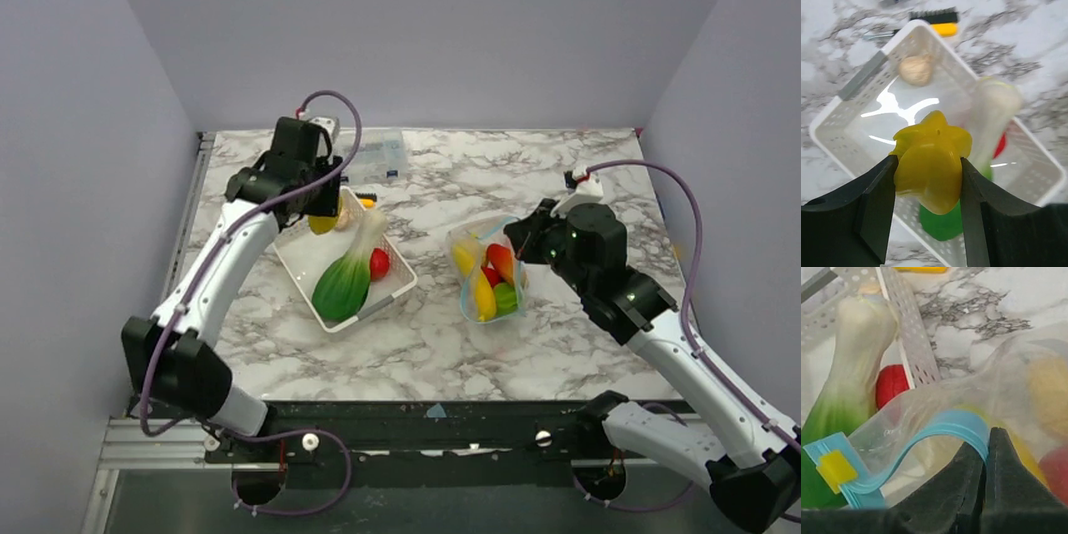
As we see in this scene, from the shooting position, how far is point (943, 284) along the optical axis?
53.0 cm

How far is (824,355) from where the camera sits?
2.022 ft

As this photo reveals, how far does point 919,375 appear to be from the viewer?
437mm

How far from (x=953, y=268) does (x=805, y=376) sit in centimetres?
25.3

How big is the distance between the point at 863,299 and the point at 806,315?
0.664 feet

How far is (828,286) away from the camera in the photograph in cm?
55.3

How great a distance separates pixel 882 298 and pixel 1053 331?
170mm

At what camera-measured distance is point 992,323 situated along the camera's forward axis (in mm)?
473

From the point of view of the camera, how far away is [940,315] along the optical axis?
0.519 m

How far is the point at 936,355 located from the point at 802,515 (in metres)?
0.473

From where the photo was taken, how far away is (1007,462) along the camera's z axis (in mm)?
108

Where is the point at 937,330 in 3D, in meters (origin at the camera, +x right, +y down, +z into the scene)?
(0.005, -0.085, 0.515)

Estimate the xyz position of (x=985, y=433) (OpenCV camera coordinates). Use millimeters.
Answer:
(17, 11, 138)

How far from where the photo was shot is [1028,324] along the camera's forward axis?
1.462ft

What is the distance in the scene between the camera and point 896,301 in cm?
48.4

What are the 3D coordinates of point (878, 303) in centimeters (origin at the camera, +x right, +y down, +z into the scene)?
(-5.0, -8.9, 39.6)
